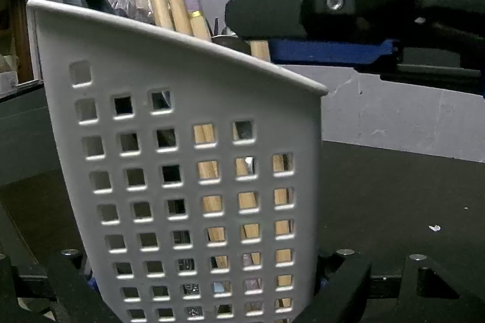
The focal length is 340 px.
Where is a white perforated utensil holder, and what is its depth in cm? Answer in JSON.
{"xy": [187, 144], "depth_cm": 8.7}
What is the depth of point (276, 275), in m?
0.101
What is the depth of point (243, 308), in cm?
10.5
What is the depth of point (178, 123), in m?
0.085
